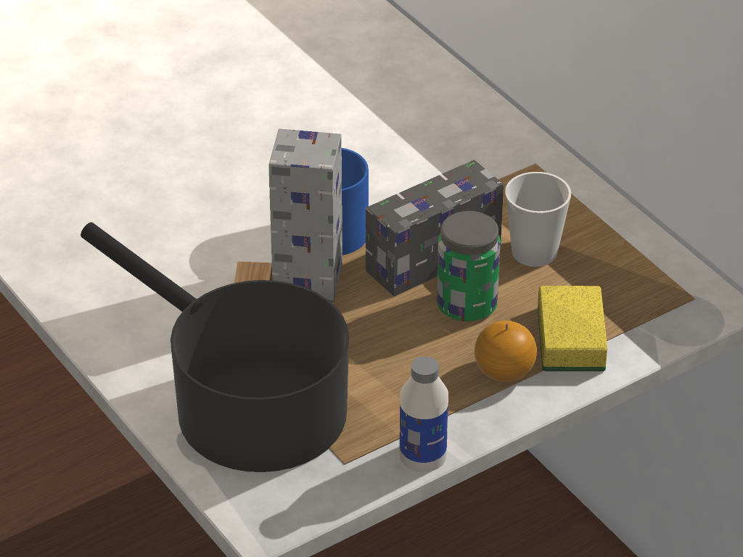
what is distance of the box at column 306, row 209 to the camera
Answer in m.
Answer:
2.82 meters
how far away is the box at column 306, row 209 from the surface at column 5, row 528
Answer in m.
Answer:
1.12 meters
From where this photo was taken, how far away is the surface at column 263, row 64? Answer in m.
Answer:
3.28 meters
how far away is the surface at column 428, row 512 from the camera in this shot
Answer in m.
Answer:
3.73 meters
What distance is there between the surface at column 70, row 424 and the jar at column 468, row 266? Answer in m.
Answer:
1.25 meters
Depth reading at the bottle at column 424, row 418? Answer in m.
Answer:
2.63 meters
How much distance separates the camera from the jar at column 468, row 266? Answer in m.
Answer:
2.81 meters
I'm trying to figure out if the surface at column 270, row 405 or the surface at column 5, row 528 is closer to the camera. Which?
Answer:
the surface at column 270, row 405
